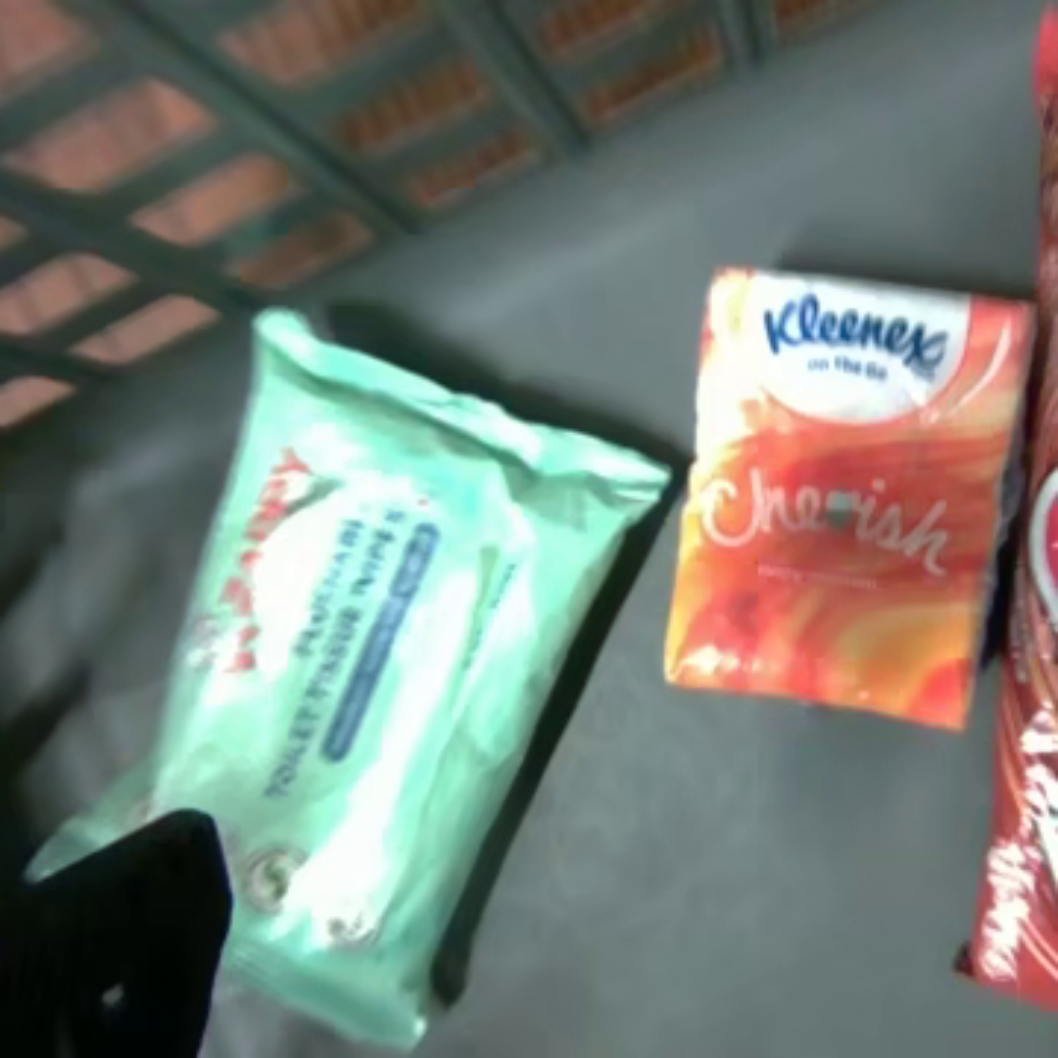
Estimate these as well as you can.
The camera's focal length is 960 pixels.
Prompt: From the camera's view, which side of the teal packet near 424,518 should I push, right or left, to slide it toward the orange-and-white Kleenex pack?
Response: Left.

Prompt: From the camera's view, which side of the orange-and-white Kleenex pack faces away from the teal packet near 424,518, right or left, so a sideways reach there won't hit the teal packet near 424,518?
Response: Right.

